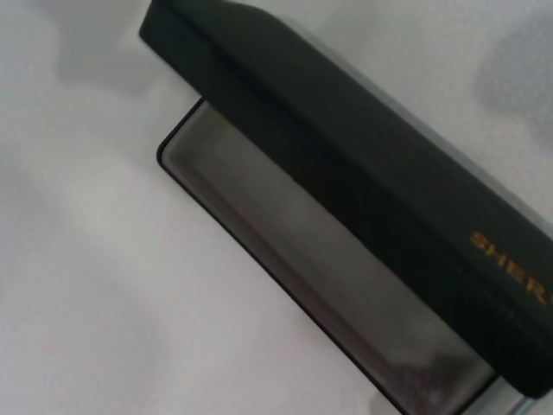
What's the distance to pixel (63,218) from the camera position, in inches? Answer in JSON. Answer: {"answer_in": 10.5}
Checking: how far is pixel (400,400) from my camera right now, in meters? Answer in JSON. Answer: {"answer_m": 0.213}
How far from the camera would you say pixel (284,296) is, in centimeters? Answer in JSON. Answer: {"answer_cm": 23.2}
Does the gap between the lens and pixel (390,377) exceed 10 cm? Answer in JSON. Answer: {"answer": true}
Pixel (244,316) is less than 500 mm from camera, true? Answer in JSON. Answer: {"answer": true}
